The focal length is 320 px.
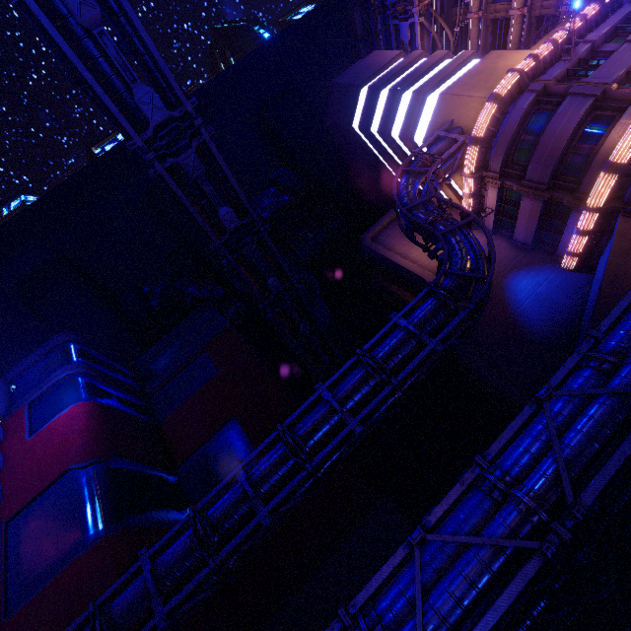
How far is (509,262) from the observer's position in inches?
912

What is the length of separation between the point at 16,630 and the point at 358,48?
2197 inches

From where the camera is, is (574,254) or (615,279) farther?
(574,254)

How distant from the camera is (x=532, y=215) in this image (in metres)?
21.1

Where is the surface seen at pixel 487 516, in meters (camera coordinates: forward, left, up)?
(8.35, -4.55, -5.31)

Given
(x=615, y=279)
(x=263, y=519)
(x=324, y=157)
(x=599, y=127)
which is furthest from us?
(x=324, y=157)

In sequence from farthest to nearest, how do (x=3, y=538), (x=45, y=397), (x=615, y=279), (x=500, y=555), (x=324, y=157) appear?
(x=324, y=157), (x=45, y=397), (x=3, y=538), (x=615, y=279), (x=500, y=555)

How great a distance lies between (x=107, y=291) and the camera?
5697 centimetres

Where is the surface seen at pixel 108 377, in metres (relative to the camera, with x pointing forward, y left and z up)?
(28.55, 18.69, -5.58)

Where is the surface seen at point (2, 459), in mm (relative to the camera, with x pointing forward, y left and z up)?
(21969, 21797, -10058)

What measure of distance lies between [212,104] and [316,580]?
6585cm

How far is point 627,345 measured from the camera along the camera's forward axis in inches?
372

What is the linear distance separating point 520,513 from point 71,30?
58.2 ft

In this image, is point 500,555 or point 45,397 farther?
point 45,397

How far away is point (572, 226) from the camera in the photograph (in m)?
19.6

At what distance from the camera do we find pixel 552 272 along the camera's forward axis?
21.6 metres

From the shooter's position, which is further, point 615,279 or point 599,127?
point 599,127

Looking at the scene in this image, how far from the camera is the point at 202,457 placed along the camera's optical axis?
2595cm

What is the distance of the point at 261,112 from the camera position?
5775 centimetres

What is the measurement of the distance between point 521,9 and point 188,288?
44.4 m

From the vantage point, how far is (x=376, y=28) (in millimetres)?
36219

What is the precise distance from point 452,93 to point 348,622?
29.4m

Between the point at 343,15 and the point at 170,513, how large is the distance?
265 feet
